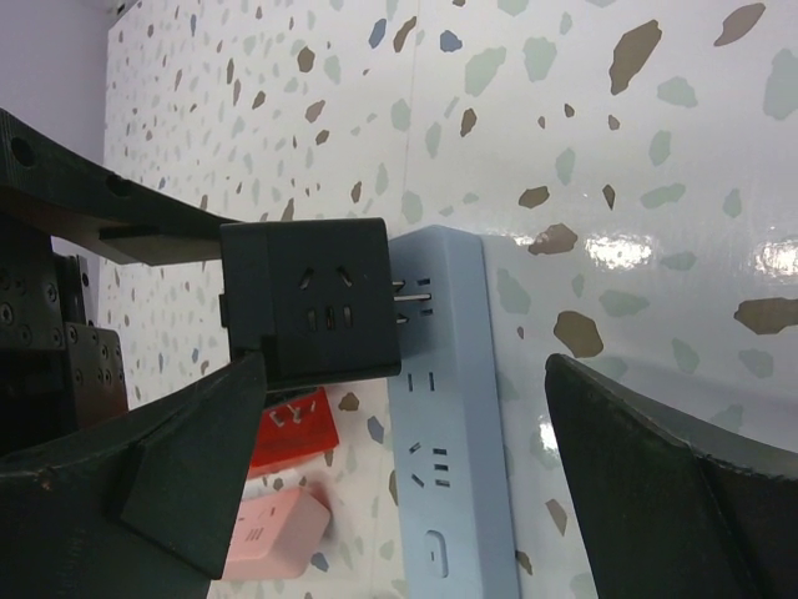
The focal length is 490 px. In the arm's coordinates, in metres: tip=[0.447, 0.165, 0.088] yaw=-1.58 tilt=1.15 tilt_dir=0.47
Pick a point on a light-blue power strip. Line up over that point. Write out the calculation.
Light-blue power strip: pixel (455, 449)
Where the gripper would land: (535, 360)
Gap right in the picture ≈ -0.021 m
Gap up in the picture ≈ -0.035 m
Picture right, in the arm's axes = (cos(yaw), sin(yaw)) = (cos(-1.58), sin(-1.58)) = (-0.009, -1.000)
Picture up, in the arm's axes = (-sin(yaw), cos(yaw)) = (1.000, -0.009)
Move = gap right * picture right + gap up * picture up = -0.021 * (-0.009, -1.000) + (-0.035) * (1.000, -0.009) = (-0.035, 0.021) m
New position = tip + move = (0.447, 0.165) + (-0.035, 0.021) = (0.412, 0.186) m
Length of the move = sqrt((-0.035)^2 + 0.021^2) = 0.041 m
Already lined up (within 0.02 m)? 0.041 >= 0.02, so no
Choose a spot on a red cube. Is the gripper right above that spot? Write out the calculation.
Red cube: pixel (292, 431)
Where the gripper would land: (535, 360)
Gap right in the picture ≈ -0.138 m
Gap up in the picture ≈ -0.043 m
Picture right, in the arm's axes = (cos(yaw), sin(yaw)) = (cos(-1.58), sin(-1.58)) = (-0.009, -1.000)
Picture up, in the arm's axes = (-sin(yaw), cos(yaw)) = (1.000, -0.009)
Move = gap right * picture right + gap up * picture up = -0.138 * (-0.009, -1.000) + (-0.043) * (1.000, -0.009) = (-0.042, 0.138) m
New position = tip + move = (0.447, 0.165) + (-0.042, 0.138) = (0.405, 0.303) m
Length of the move = sqrt((-0.042)^2 + 0.138^2) = 0.144 m
Lined up (within 0.02 m)? 0.144 >= 0.02, so no
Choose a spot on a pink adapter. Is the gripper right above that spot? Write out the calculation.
Pink adapter: pixel (268, 537)
Where the gripper would land: (535, 360)
Gap right in the picture ≈ -0.148 m
Gap up in the picture ≈ -0.102 m
Picture right, in the arm's axes = (cos(yaw), sin(yaw)) = (cos(-1.58), sin(-1.58)) = (-0.009, -1.000)
Picture up, in the arm's axes = (-sin(yaw), cos(yaw)) = (1.000, -0.009)
Move = gap right * picture right + gap up * picture up = -0.148 * (-0.009, -1.000) + (-0.102) * (1.000, -0.009) = (-0.101, 0.149) m
New position = tip + move = (0.447, 0.165) + (-0.101, 0.149) = (0.346, 0.314) m
Length of the move = sqrt((-0.101)^2 + 0.149^2) = 0.180 m
Lined up (within 0.02 m)? 0.180 >= 0.02, so no
